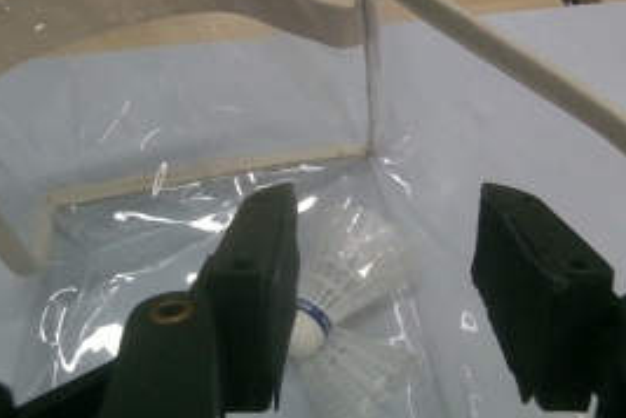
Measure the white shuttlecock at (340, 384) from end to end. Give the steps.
Real size: about 5.2 cm
Opposite edges: (317, 411), (379, 342)
Size in pixels = sqrt((379 - 317)^2 + (411 - 342)^2) = 93 px
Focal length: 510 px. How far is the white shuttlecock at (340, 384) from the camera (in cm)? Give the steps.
Depth = focal length * real size / size in pixels = 510 * 5.2 / 93 = 28.5 cm
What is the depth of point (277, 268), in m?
0.077
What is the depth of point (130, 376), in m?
0.056
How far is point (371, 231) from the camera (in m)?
0.331
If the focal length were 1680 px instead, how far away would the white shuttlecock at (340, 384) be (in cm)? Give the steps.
Depth = focal length * real size / size in pixels = 1680 * 5.2 / 93 = 93.9 cm
